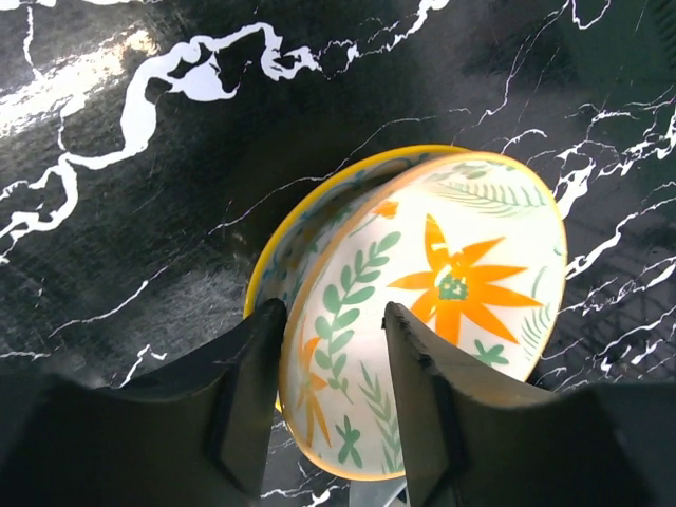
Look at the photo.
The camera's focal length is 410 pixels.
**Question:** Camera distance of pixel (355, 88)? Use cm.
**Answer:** 17.1

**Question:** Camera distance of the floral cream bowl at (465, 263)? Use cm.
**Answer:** 17.7

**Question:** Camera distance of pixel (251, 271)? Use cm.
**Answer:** 18.6

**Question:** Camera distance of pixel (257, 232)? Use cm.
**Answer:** 18.0

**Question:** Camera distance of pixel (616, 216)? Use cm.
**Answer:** 25.4

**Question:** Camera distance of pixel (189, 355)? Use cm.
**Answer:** 9.3

